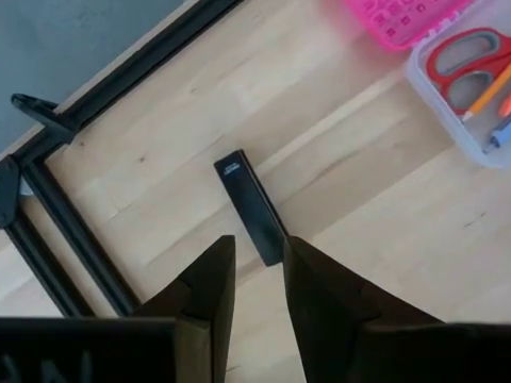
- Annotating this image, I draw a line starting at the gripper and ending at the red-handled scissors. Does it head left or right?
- Right
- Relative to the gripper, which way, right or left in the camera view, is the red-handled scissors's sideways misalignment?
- Right
